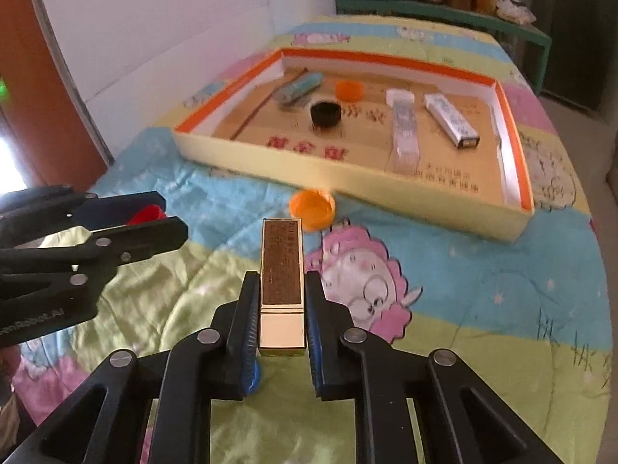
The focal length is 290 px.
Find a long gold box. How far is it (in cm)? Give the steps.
Location: (283, 282)
Edge pixels: (260, 286), (304, 286)
Size in the image = 304 - 260 = 44 px
Actual size ≈ 1.7 cm
Distance = focal length * actual size / size in the image = 290 * 1.7 / 44 = 11.2 cm
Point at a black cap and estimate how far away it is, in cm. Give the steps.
Location: (325, 114)
Edge pixels: (310, 114), (341, 114)
Size in the image = 341 - 310 = 31 px
Actual size ≈ 2.9 cm
Distance = focal length * actual size / size in the image = 290 * 2.9 / 31 = 27.1 cm
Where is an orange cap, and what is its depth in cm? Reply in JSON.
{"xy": [349, 89], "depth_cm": 29.3}
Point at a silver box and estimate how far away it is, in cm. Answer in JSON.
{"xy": [452, 120], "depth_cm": 23.4}
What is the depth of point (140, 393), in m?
0.062
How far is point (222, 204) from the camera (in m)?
0.224
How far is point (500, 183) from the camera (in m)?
0.193
